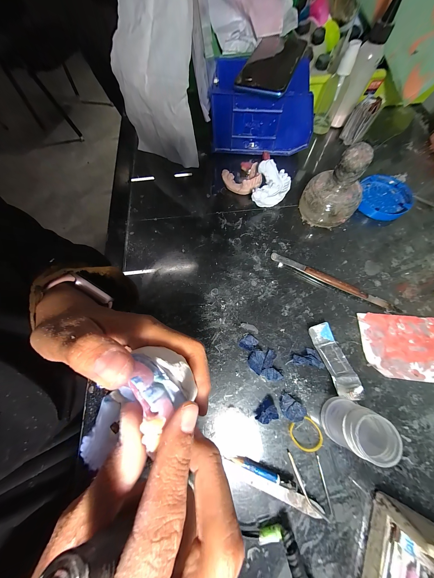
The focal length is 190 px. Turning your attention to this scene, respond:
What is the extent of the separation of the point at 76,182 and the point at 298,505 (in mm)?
2094

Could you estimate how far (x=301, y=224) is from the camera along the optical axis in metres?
0.292

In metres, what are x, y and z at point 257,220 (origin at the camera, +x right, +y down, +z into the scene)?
(0.065, -0.111, 0.299)

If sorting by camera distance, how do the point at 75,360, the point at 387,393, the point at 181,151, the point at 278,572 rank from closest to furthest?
the point at 75,360
the point at 278,572
the point at 387,393
the point at 181,151

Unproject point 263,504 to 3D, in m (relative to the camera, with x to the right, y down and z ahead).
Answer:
(0.044, 0.208, 0.180)

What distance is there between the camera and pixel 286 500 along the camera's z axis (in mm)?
179

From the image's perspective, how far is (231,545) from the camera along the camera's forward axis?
67 mm

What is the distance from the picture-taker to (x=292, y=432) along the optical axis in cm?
20.1

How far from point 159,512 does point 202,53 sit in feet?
1.601

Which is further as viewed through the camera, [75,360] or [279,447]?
[279,447]

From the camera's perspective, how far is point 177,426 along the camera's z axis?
0.083m

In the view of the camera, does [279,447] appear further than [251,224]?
No

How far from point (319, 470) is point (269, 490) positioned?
0.180 feet

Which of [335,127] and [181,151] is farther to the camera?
[335,127]

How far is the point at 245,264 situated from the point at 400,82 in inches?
15.65

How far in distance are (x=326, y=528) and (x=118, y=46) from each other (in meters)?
0.632

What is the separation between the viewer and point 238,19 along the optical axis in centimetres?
30.7

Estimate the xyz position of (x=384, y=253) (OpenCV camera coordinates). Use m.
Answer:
(0.244, -0.052, 0.272)

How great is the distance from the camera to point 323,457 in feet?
0.634

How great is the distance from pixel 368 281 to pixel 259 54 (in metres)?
0.418

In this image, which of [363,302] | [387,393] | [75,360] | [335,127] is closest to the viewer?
[75,360]

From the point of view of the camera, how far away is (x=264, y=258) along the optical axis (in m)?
0.273

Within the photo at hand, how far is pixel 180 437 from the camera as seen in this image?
8.1 centimetres
